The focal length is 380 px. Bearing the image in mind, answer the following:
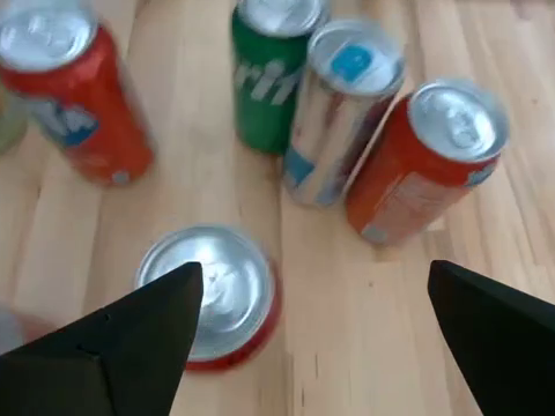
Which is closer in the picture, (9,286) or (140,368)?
(140,368)

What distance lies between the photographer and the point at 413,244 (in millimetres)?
296

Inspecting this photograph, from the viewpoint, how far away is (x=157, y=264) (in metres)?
0.152

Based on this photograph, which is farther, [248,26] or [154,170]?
[154,170]

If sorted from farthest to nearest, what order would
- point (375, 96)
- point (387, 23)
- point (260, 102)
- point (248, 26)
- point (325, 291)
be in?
point (387, 23)
point (325, 291)
point (260, 102)
point (248, 26)
point (375, 96)

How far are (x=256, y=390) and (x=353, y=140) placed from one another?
172mm

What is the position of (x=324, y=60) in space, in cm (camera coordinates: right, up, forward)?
(2.4, 7.5, 19.0)

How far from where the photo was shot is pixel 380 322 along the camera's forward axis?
10.58 inches

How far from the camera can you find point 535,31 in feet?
1.345

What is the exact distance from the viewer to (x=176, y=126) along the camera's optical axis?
1.061 feet

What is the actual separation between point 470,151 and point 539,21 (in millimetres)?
356

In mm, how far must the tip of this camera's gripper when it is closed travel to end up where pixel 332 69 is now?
120

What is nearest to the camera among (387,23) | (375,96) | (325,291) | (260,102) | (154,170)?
(375,96)

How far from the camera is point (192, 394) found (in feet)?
0.791

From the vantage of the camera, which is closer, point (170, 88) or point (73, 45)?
point (73, 45)

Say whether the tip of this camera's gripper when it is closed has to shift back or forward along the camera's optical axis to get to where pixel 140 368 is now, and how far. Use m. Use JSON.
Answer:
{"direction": "back", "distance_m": 0.037}

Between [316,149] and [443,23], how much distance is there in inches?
11.22

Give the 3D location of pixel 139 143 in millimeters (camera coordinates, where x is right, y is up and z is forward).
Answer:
(-99, 46, 271)

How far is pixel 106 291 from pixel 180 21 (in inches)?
10.62

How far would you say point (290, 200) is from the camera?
30.4 centimetres

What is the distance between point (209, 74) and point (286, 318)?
23.0cm

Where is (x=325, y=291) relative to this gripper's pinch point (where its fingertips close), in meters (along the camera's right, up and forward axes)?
(0.023, -0.043, 0.166)

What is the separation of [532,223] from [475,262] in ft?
0.228

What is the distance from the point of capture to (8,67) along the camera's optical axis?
189 mm

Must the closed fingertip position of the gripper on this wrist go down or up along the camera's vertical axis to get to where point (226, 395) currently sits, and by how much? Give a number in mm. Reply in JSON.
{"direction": "down", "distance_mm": 103}

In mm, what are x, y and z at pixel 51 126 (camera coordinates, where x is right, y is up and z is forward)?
(-131, 48, 220)

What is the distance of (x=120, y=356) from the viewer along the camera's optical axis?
6.5 centimetres
